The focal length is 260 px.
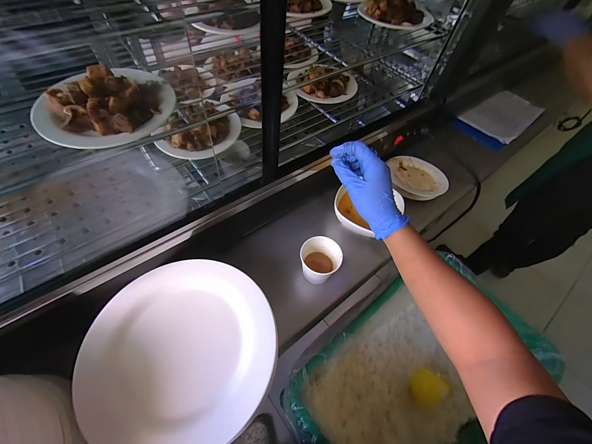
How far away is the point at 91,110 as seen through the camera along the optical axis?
277 mm

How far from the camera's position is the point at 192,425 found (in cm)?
31.4

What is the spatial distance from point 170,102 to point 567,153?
1.26m

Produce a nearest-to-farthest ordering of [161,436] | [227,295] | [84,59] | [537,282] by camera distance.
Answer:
1. [161,436]
2. [227,295]
3. [84,59]
4. [537,282]

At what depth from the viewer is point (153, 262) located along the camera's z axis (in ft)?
1.43

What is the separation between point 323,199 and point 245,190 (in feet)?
0.71

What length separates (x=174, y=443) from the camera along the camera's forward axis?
299 mm

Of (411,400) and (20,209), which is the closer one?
(20,209)

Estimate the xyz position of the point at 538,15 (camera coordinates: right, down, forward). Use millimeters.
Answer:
(817, -697, 888)

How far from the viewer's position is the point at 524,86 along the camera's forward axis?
138.7cm

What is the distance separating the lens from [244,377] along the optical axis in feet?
1.12

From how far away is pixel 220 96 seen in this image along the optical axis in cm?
51.6

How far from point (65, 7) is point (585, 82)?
1209mm

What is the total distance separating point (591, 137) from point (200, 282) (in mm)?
1199

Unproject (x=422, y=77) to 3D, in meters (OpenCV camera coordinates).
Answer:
(0.299, -0.340, 0.620)

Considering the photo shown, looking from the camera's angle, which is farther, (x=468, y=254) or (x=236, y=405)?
(x=468, y=254)

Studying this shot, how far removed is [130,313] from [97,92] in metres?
0.29

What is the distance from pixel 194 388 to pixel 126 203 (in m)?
0.29

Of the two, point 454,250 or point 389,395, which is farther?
point 454,250

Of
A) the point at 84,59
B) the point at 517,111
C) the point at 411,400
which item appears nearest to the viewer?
the point at 84,59

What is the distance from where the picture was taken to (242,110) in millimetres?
483

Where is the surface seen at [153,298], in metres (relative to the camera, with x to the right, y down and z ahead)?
(-0.209, 0.112, 0.386)

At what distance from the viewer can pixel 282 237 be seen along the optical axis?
1.749ft
